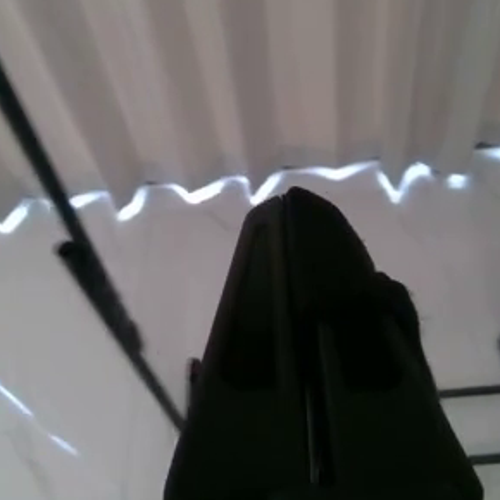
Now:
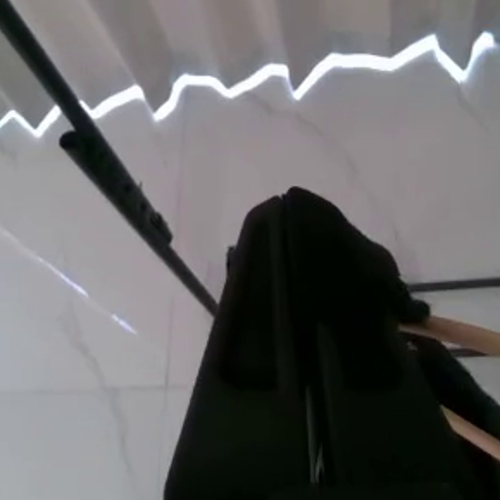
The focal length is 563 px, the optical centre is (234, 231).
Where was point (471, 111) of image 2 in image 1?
[409, 230]
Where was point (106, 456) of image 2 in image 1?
out of view
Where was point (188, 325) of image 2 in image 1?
[145, 437]
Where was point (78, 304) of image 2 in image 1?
[29, 415]
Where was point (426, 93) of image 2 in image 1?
[372, 215]
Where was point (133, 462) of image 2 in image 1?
out of view
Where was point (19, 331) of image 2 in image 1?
out of view
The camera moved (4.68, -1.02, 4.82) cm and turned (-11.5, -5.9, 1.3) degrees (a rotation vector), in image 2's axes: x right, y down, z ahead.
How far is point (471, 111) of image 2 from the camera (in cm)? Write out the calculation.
Same point in image 1: (409, 230)
Lens distortion: small
Corrected for the turn = (409, 230) rotated by (11.5, 5.9, -1.3) degrees = (478, 108)
Shift in x = 478 − 471 = 7 px, too small to triangulate
Estimated depth ≈ 134.3 cm
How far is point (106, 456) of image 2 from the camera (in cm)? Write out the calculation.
Same point in image 1: out of view, so can't triangulate
Estimated depth ≈ 117.6 cm
